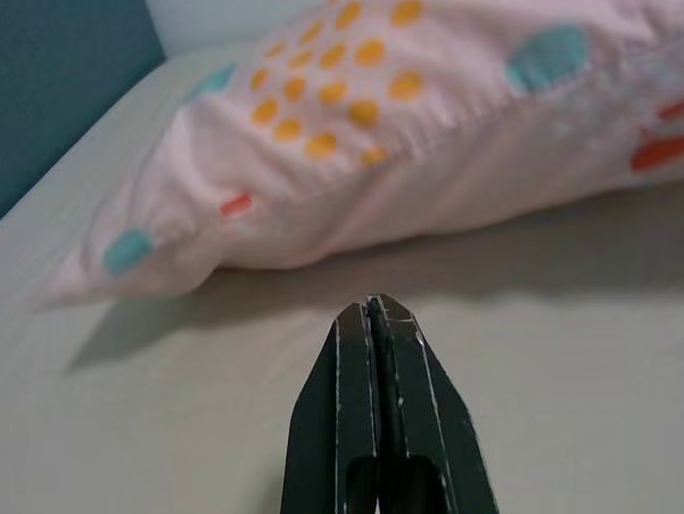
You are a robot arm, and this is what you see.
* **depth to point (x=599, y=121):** 8in.
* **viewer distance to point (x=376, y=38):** 9in.
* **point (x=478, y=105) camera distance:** 9in.
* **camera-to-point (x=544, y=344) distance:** 10in.
